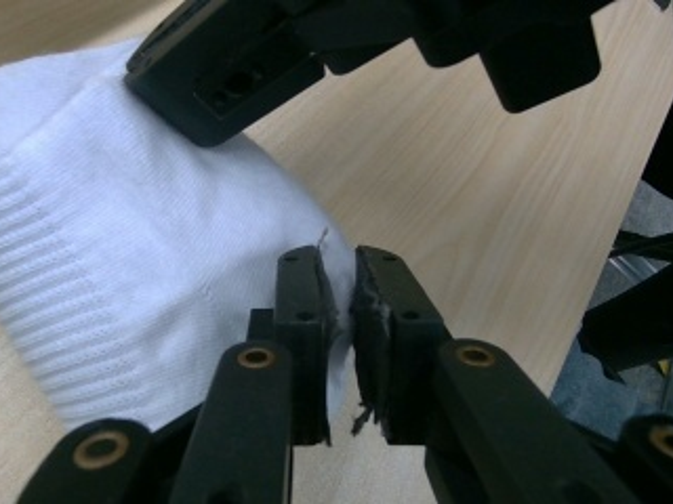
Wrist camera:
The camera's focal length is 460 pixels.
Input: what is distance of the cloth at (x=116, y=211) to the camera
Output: 9.1 centimetres
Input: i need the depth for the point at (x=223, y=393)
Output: 6.0 centimetres
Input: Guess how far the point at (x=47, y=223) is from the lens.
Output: 8.5 centimetres
